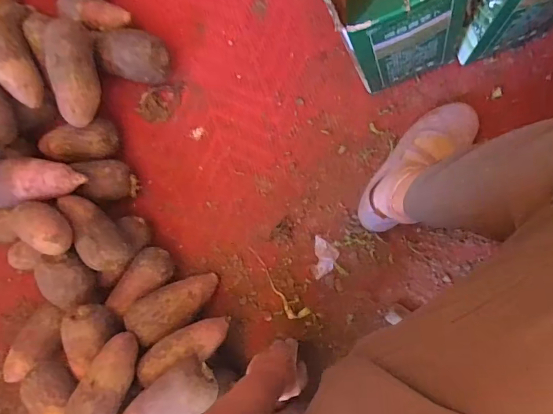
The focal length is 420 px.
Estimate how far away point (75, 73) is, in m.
0.625
